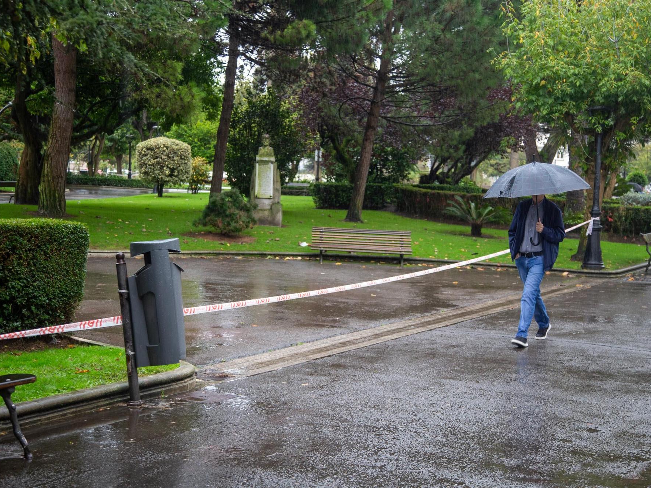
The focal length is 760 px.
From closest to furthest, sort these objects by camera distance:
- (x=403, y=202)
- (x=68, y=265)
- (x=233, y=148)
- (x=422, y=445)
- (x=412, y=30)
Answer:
(x=422, y=445), (x=68, y=265), (x=412, y=30), (x=233, y=148), (x=403, y=202)

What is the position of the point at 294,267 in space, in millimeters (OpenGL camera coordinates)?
(-673, -500, -16404)

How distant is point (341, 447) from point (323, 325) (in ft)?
15.1

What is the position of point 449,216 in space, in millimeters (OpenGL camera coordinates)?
(4972, 1117, -30327)

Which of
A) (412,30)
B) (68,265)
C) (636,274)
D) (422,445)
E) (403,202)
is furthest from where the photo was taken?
(403,202)

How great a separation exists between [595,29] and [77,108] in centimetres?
1828

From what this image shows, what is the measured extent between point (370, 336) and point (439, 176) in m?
32.6

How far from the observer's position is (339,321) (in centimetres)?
1014

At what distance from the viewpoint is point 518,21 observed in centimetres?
1900

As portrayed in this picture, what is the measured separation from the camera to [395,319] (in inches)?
411

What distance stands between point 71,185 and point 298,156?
23.7 metres

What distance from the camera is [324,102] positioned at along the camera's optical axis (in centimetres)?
2877

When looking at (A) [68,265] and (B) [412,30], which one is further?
(B) [412,30]

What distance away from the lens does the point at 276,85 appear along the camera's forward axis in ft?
88.5

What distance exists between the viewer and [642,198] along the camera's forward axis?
27.7 m

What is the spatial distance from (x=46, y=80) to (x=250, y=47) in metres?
6.69

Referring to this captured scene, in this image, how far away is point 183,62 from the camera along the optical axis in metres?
24.7

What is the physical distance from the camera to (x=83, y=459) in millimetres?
4921

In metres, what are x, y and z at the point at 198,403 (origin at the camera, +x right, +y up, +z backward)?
(-1.06, -1.33, -6.33)

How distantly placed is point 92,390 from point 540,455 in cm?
352

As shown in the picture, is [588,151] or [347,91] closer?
[588,151]

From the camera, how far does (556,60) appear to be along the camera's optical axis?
1659cm

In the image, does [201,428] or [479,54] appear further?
[479,54]
